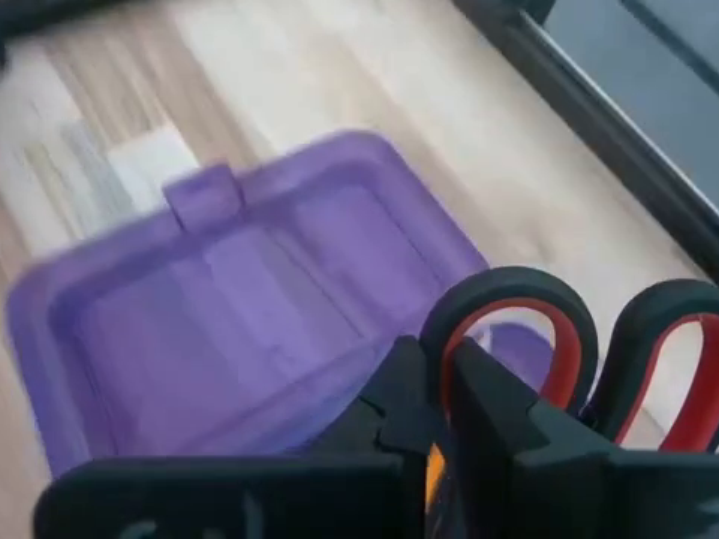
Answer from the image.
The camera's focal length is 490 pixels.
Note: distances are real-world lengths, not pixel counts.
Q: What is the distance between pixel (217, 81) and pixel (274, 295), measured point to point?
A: Roughly 6.1 inches in a straight line.
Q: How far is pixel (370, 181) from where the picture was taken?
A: Depth: 11.2 inches.
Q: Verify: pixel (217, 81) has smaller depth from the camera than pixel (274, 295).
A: no
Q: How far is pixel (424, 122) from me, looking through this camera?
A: About 12.7 inches.
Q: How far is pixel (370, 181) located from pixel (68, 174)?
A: About 6.9 inches apart.
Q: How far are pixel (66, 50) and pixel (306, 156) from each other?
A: It comes to 7.0 inches.
